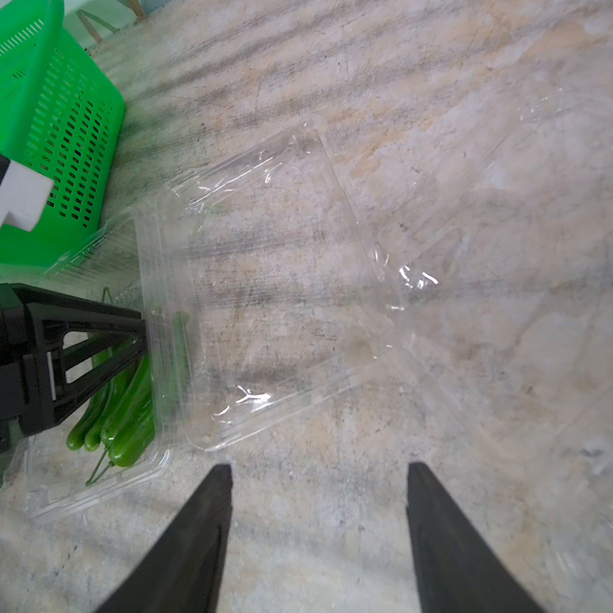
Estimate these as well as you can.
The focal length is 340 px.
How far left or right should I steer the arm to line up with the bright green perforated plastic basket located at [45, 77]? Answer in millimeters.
It's 231mm to the left.
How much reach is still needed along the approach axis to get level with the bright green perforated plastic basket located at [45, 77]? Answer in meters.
0.266m ahead.
